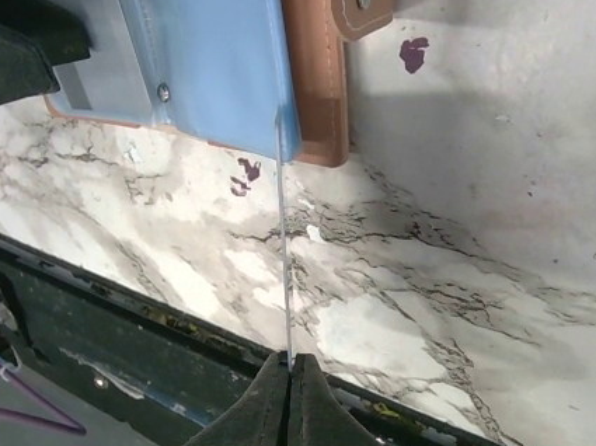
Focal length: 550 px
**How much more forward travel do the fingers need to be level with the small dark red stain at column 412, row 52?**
0.06 meters

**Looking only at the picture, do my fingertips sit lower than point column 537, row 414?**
No

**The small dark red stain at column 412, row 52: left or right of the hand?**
Right

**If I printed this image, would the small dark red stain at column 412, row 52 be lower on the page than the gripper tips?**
No

